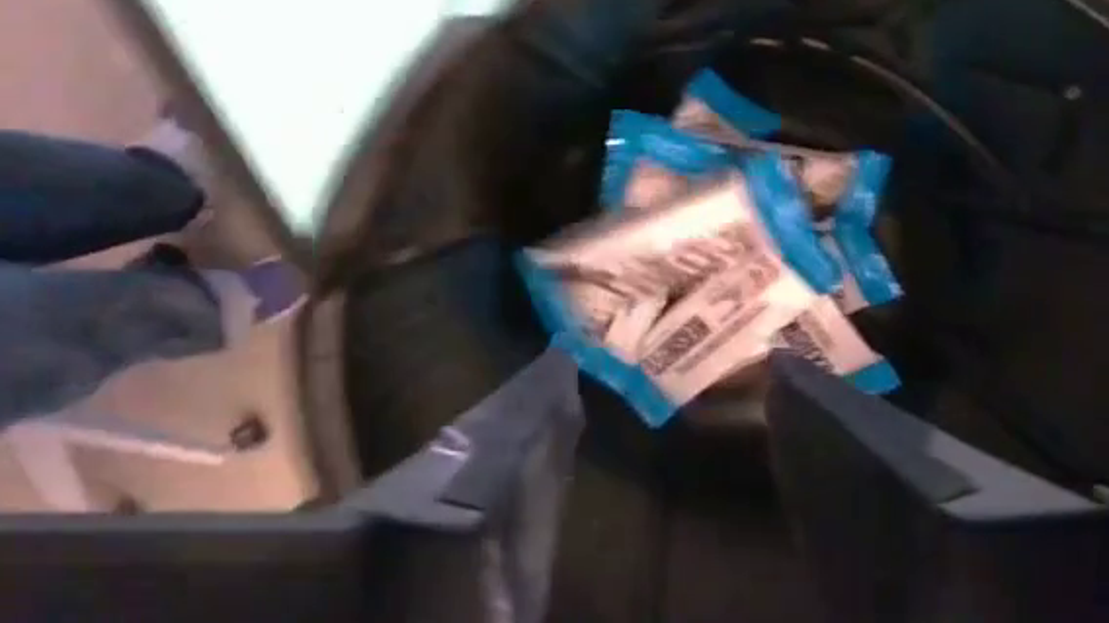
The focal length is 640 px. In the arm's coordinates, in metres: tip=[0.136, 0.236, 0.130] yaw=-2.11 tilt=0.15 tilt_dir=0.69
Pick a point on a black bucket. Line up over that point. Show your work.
Black bucket: at (1094, 219)
Where the gripper would land: (701, 230)
Gap right in the picture ≈ 0.090 m
Gap up in the picture ≈ 0.020 m
Picture right, in the arm's axes = (cos(yaw), sin(yaw)) = (cos(-2.11), sin(-2.11)) = (-0.513, -0.858)
Picture up, in the arm's axes = (-sin(yaw), cos(yaw)) = (0.858, -0.513)
Move = gap right × picture right + gap up × picture up = 0.090 × (-0.513, -0.858) + 0.020 × (0.858, -0.513) = (-0.029, -0.087) m
Goal = tip + move = (0.136, 0.236) + (-0.029, -0.087) = (0.107, 0.149) m
Distance to move = √((-0.029)² + (-0.087)²) = 0.092 m
Lined up already (within 0.02 m)? 0.092 ≥ 0.02, so no
